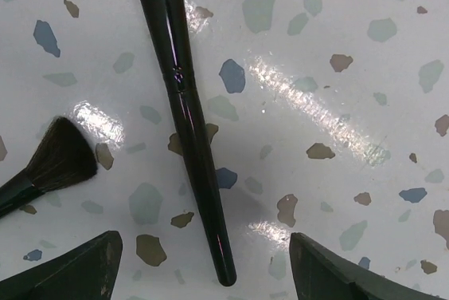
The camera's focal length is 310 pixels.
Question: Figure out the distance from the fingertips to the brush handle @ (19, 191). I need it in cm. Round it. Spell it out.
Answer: ten centimetres

